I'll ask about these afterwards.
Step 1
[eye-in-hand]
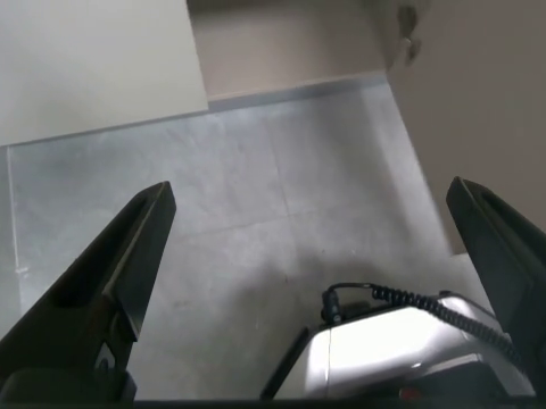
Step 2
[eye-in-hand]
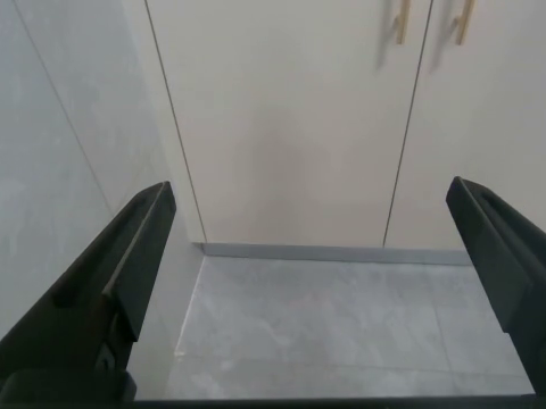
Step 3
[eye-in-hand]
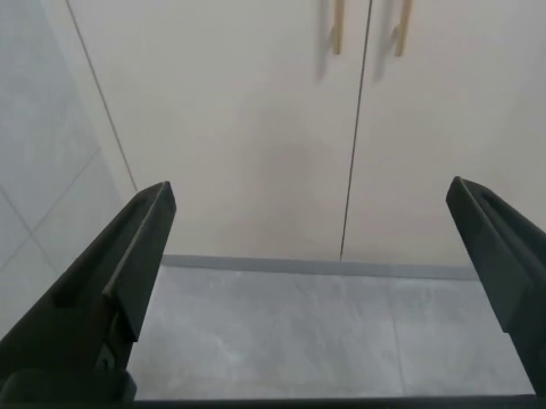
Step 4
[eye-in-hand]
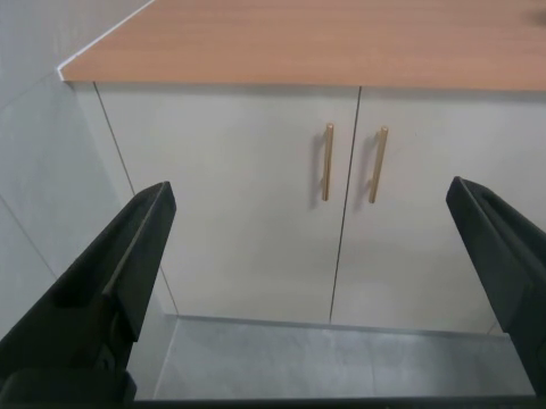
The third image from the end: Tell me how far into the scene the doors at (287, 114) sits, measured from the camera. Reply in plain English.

The doors at (287, 114) sit 59.9 cm from the camera.

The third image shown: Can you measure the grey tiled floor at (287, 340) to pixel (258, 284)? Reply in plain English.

Going straight from the grey tiled floor at (287, 340) to pixel (258, 284) covers 14.9 cm.

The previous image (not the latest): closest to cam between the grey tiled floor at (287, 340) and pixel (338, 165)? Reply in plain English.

Of the grey tiled floor at (287, 340) and pixel (338, 165), the camera is closer to pixel (338, 165).

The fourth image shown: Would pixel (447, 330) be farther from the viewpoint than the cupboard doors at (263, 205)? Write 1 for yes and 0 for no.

1

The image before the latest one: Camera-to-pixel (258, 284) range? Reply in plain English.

The depth of pixel (258, 284) is 85.7 cm.

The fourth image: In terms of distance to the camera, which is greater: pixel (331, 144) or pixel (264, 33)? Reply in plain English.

Of pixel (331, 144) and pixel (264, 33), the one farther from the camera is pixel (264, 33).

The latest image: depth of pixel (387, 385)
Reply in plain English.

Pixel (387, 385) lies at roughly 90.0 cm from the camera.

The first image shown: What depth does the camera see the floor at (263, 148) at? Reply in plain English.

The floor at (263, 148) sits 79.8 cm from the camera.

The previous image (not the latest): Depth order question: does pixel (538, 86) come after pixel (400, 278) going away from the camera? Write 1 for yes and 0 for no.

0

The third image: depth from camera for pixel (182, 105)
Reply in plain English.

The camera depth at pixel (182, 105) is 55.9 cm.

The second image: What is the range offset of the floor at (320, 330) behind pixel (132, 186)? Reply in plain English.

With pixel (132, 186) set to zero depth, the floor at (320, 330) sits at 21.4 cm.

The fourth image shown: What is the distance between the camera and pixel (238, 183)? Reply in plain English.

The distance from the camera to pixel (238, 183) is 63.5 cm.

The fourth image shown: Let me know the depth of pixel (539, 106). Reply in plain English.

The estimated depth of pixel (539, 106) from the camera is 48.2 cm.

